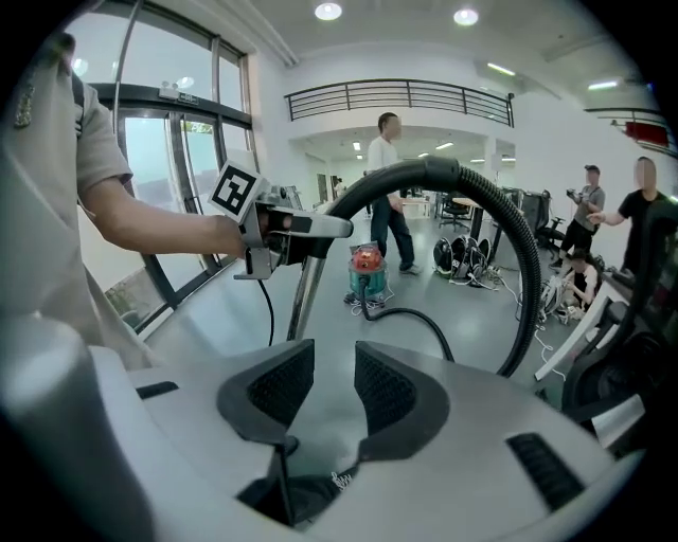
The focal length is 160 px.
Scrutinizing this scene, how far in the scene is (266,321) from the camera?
1316 millimetres

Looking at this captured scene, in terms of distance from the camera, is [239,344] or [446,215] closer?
[239,344]

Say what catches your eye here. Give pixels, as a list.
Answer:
- tube [299,291]

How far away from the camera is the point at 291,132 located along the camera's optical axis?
350.9 cm

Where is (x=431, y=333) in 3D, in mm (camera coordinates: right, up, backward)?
(716, -504, -1016)

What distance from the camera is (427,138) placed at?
3793mm

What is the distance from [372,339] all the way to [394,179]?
1.108m

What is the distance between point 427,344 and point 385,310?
16.50 inches

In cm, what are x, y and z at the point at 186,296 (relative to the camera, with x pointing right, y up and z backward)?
(-201.0, -43.0, -170.6)

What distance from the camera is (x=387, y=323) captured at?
117.9 cm

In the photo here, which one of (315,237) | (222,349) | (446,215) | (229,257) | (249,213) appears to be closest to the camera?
(249,213)

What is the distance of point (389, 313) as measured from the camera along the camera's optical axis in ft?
4.111

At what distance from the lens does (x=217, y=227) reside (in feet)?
0.652

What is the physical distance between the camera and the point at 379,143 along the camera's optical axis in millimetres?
1195

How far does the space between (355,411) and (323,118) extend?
5239mm

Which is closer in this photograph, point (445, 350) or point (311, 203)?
point (445, 350)

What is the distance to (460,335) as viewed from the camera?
37.55 inches

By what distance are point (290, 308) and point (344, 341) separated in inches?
24.52
